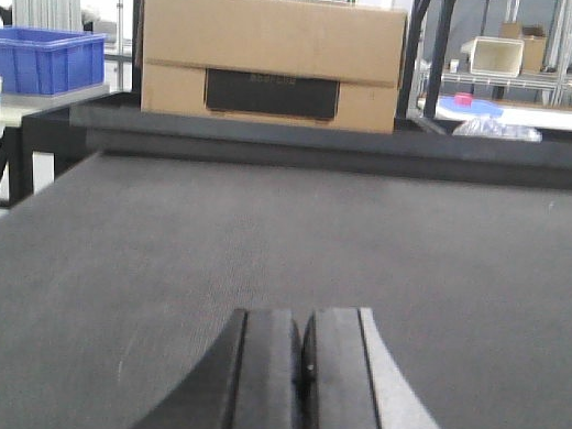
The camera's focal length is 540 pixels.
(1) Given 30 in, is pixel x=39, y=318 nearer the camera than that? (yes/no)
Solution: Yes
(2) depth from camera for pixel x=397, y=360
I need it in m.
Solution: ~0.444 m
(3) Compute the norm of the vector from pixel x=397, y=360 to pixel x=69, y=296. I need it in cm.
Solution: ~29.4 cm
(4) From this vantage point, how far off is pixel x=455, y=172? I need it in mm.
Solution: ~988 mm
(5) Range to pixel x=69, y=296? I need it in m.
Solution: ~0.498 m
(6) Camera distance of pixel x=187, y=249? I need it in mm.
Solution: ~614 mm
